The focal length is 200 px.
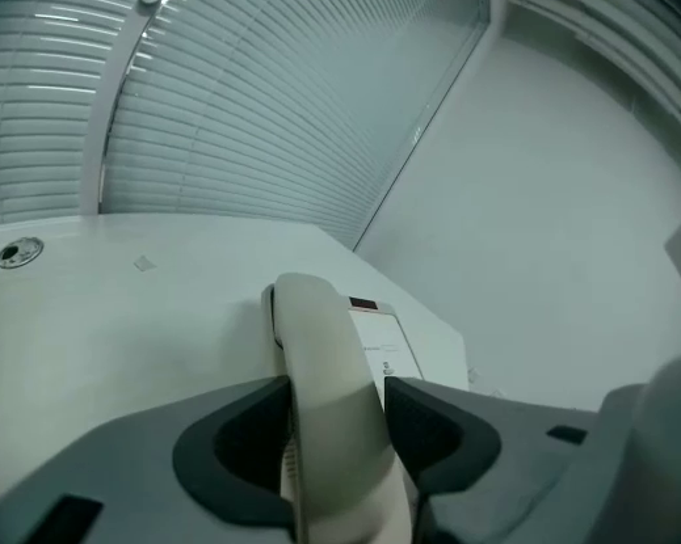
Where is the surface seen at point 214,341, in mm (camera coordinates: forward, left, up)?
(169, 124, -68)

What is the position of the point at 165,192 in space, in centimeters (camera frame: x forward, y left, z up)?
(29.6, 33.4, 15.8)

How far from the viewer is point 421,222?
41.05 inches

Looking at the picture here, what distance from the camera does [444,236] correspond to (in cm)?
101.7

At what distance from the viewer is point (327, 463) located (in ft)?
0.210

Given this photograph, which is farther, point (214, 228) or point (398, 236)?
point (398, 236)

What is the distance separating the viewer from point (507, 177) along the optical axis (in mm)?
815

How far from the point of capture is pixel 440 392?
0.211 ft

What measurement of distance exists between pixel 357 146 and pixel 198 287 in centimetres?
68.8

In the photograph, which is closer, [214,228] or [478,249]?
[214,228]

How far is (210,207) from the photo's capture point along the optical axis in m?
0.397

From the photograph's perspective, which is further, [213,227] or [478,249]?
[478,249]

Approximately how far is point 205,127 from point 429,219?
41.20 inches

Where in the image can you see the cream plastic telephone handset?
[335, 405]

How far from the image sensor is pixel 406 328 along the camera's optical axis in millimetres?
386

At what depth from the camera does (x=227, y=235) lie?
348mm

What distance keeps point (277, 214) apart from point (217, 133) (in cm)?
28.9

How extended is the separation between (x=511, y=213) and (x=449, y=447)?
1242 millimetres
